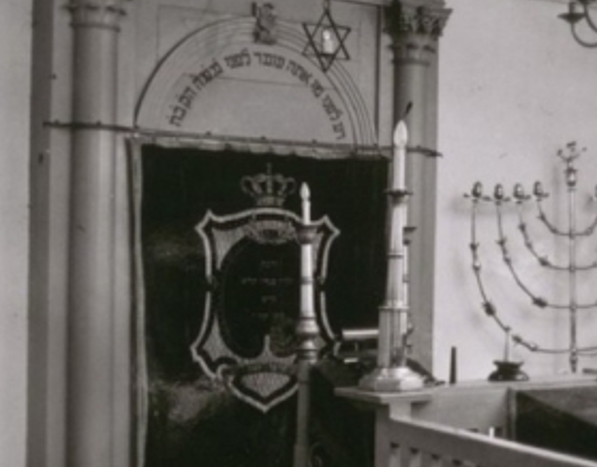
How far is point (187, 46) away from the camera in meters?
5.72

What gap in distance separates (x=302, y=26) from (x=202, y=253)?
4.14ft

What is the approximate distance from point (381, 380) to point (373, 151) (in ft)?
10.1

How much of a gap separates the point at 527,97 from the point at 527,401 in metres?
3.87

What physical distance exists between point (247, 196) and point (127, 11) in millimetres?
993

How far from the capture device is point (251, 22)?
588 cm

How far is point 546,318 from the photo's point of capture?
22.8 ft

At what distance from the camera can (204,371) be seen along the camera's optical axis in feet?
18.4

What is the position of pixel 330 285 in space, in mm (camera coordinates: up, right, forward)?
(-265, 162, 5984)

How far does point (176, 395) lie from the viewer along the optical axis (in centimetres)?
555

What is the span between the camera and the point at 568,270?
23.0ft

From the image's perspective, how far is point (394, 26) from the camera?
6209mm

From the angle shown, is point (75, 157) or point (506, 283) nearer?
point (75, 157)

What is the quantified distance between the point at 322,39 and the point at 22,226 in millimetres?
1623

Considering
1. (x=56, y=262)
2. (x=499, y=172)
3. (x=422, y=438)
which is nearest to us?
(x=422, y=438)

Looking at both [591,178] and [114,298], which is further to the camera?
[591,178]

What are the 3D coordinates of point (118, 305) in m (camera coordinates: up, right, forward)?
(-0.33, -0.81, 5.46)

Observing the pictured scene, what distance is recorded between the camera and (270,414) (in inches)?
226

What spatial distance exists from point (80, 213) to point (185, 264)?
1.81ft

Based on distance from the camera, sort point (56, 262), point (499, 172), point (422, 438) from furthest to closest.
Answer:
point (499, 172)
point (56, 262)
point (422, 438)

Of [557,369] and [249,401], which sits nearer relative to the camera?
[249,401]

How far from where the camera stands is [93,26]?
5.38 m

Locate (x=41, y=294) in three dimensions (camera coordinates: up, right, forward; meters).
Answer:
(-0.28, -1.14, 5.43)
